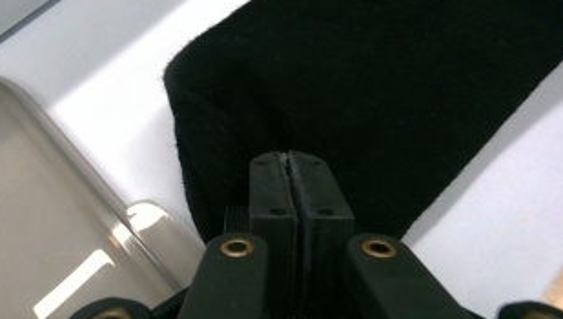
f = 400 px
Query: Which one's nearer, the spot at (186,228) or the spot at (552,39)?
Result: The spot at (186,228).
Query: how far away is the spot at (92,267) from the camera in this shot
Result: 11.3 centimeters.
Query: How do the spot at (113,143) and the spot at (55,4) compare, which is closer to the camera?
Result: The spot at (113,143).
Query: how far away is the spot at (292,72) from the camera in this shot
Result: 12.6 centimeters.
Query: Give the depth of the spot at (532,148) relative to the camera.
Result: 12.8 centimeters.
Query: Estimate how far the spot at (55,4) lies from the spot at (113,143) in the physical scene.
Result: 7.5 centimeters.
